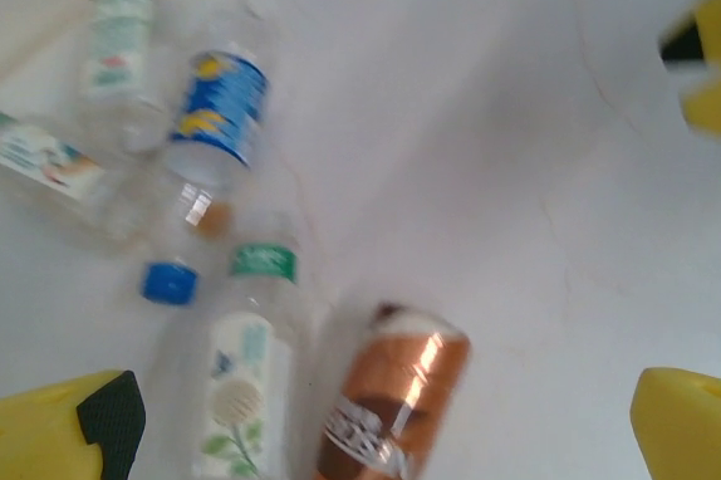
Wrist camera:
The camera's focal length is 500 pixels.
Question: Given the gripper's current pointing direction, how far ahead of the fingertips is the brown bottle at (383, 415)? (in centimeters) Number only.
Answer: 9.9

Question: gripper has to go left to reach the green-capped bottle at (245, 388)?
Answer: yes

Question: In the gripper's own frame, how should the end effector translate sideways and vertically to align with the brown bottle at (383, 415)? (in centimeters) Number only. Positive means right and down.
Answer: (0.1, 11.6)

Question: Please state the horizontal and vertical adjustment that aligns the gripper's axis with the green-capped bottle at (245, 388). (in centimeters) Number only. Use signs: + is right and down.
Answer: (-6.7, 11.1)

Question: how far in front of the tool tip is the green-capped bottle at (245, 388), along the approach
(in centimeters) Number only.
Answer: 11.0

